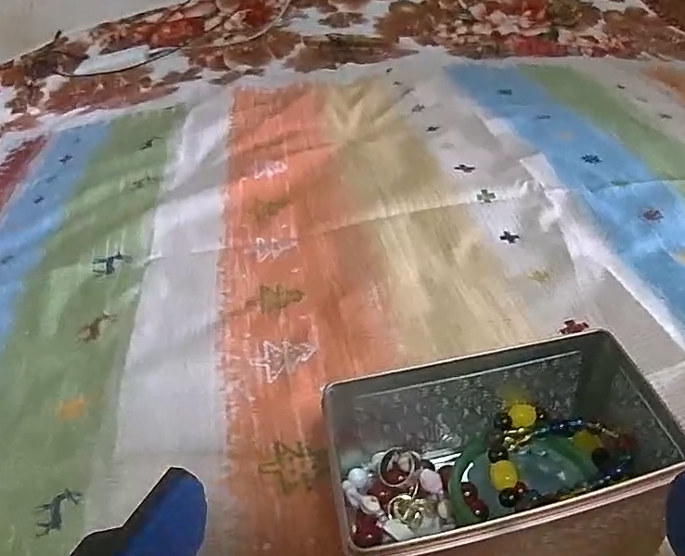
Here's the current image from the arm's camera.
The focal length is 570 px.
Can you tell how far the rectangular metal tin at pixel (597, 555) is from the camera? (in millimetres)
200 mm.

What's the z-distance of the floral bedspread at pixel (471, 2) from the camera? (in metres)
I'd estimate 1.009 m.

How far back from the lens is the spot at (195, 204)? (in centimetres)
The camera is 53.8 cm from the spot at (195, 204).

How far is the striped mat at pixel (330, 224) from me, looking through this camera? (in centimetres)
Close to 48.8 cm.

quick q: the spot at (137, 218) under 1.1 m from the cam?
yes

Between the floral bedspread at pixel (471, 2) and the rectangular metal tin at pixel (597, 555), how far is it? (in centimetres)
My estimate is 105.4 cm.

